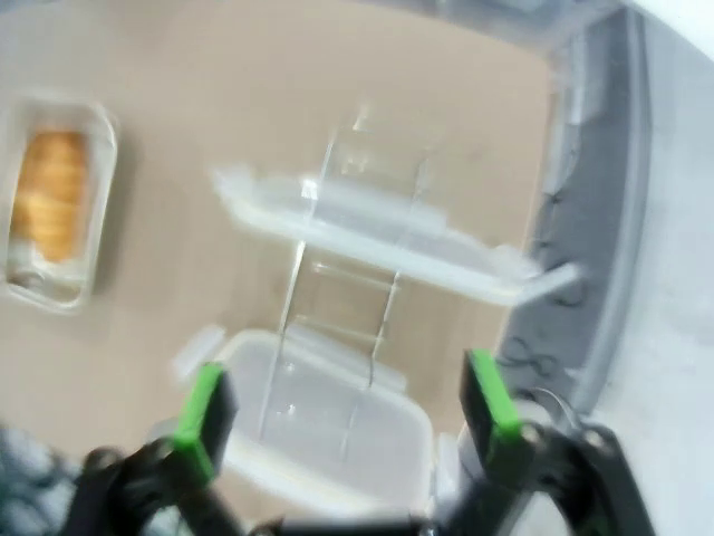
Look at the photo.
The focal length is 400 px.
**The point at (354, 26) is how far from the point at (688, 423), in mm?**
1344 mm

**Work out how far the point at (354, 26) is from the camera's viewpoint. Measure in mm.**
337 mm

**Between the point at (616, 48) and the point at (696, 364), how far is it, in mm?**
1245 mm

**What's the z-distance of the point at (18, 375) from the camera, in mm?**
360 mm

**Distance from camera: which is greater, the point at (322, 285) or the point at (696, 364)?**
the point at (696, 364)

